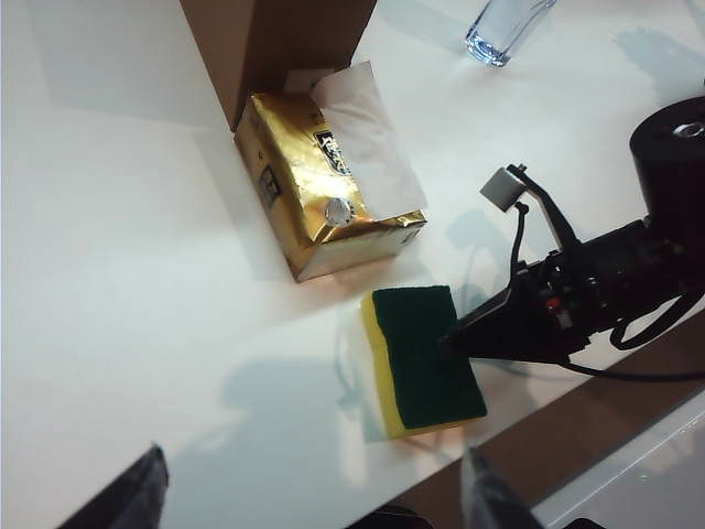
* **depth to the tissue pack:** 13.9 inches
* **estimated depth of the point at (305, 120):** 14.6 inches
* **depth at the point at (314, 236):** 13.5 inches
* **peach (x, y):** not in frame
